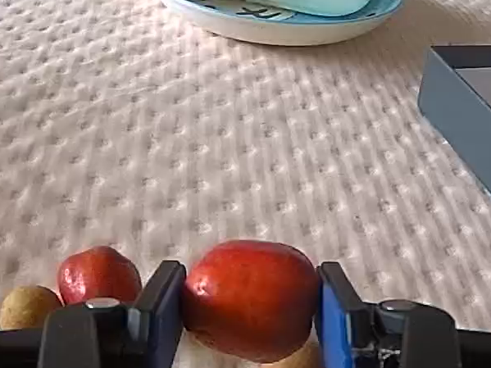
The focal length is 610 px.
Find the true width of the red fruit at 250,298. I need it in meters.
0.031

